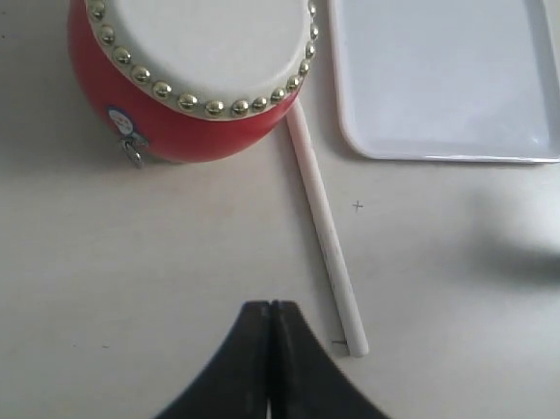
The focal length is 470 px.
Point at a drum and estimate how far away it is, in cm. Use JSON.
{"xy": [191, 79], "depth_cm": 22.9}
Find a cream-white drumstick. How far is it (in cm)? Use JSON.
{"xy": [296, 119], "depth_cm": 36.7}
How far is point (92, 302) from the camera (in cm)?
29.5
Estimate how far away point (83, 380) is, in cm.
28.6
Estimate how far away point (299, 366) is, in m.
0.09
